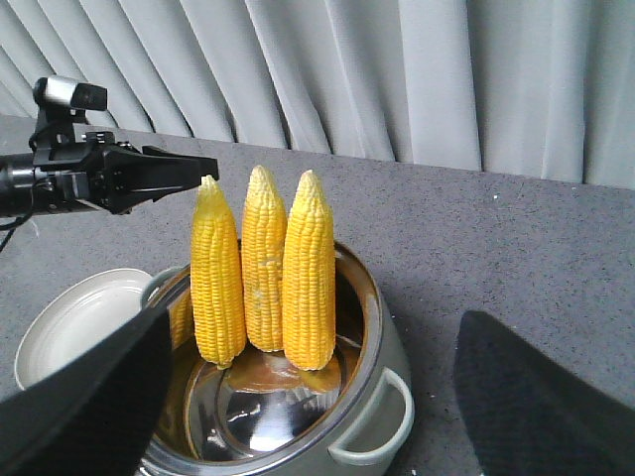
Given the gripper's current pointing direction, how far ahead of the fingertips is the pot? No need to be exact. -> To be level with the pot, the gripper must still advance 26 cm.
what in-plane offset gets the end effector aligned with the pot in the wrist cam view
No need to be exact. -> You point straight at the pot after moving 5 cm to the left and 26 cm down.
